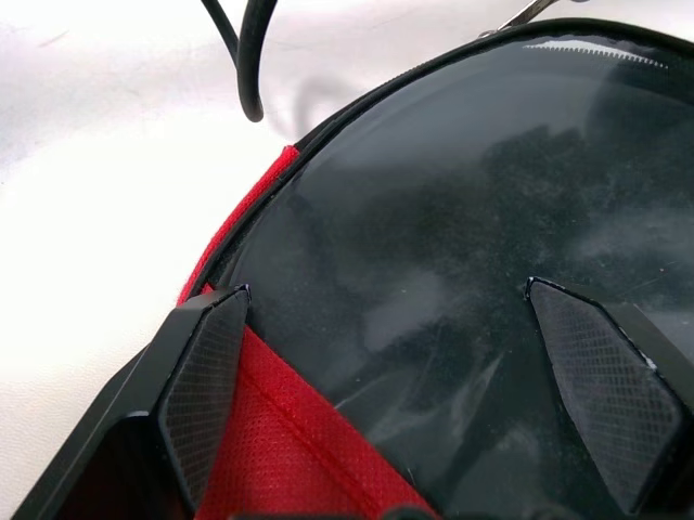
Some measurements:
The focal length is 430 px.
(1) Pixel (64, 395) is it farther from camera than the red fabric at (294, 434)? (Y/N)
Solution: Y
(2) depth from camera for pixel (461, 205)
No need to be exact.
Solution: ~12 cm
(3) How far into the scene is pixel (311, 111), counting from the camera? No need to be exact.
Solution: ~16 cm
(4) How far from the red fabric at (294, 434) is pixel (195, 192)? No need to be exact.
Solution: ~9 cm
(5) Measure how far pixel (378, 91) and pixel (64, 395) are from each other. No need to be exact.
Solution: ~12 cm
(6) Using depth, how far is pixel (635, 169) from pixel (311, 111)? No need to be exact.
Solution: ~11 cm
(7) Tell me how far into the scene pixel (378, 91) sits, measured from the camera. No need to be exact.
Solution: ~13 cm
